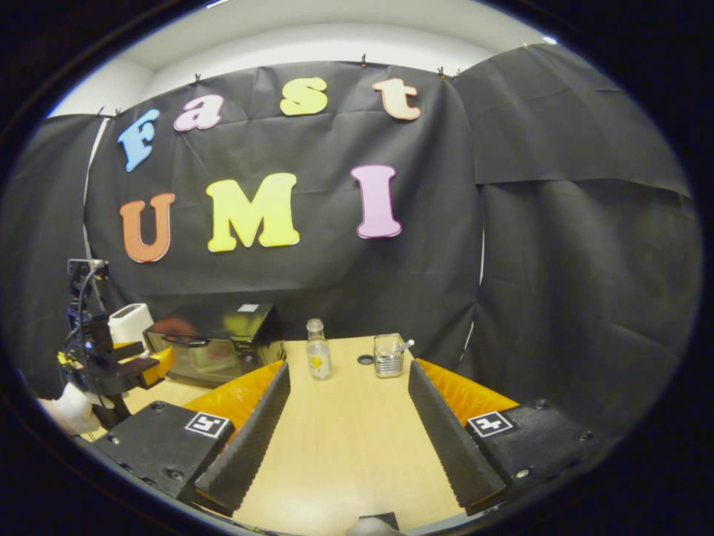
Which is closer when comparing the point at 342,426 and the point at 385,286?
the point at 342,426

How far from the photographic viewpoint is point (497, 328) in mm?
798

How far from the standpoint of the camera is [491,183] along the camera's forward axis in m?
0.787

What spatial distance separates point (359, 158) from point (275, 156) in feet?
1.057

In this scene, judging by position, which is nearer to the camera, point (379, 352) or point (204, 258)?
point (379, 352)

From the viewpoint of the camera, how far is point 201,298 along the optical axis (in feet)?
2.516

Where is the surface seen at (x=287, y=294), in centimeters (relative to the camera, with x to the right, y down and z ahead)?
(-25.6, 11.0, 85.1)

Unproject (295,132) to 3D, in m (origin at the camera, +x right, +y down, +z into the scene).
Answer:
(-0.232, -0.609, 0.775)

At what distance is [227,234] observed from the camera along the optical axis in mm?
788

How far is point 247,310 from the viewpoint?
0.588 metres

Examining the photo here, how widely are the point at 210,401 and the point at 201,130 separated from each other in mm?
1093

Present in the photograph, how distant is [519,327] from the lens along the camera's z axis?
68.3 cm

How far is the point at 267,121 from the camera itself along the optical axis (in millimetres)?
753

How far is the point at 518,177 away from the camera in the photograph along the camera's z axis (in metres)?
0.636

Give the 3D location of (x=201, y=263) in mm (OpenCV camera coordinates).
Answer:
(-583, -25, 764)

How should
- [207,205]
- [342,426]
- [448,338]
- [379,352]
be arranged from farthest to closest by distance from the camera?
[448,338]
[207,205]
[379,352]
[342,426]

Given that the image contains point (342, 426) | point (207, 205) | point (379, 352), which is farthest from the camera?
point (207, 205)

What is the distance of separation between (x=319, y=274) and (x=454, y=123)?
965 mm

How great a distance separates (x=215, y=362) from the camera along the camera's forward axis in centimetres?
44.3

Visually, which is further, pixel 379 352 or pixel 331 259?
pixel 331 259

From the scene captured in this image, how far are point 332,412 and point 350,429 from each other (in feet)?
0.223

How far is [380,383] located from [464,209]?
2.584 ft

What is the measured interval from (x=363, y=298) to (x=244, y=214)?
22.55 inches
